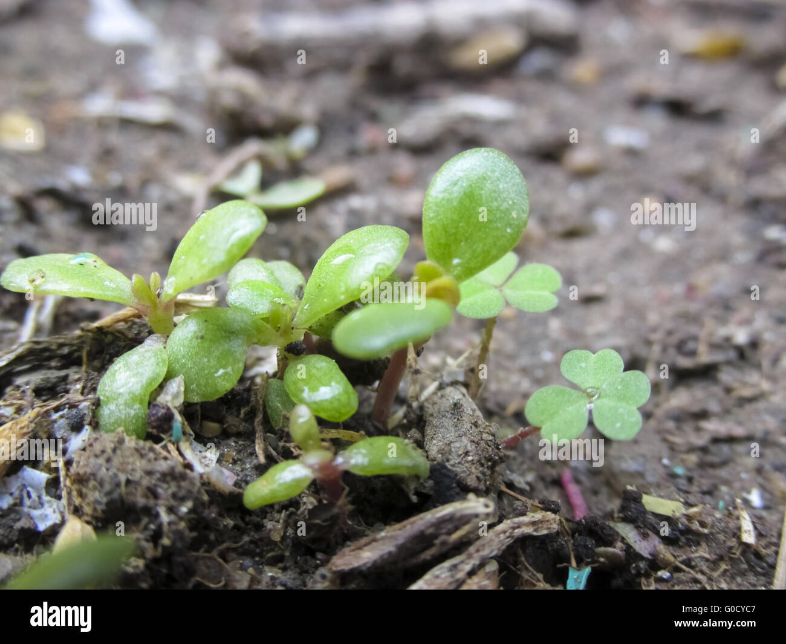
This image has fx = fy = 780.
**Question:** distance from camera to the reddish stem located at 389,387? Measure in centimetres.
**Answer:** 8.3

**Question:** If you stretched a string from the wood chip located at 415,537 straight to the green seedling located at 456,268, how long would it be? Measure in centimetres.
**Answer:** 2.6

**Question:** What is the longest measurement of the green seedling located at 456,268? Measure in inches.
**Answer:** 1.1

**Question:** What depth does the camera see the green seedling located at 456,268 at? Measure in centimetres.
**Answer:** 7.8

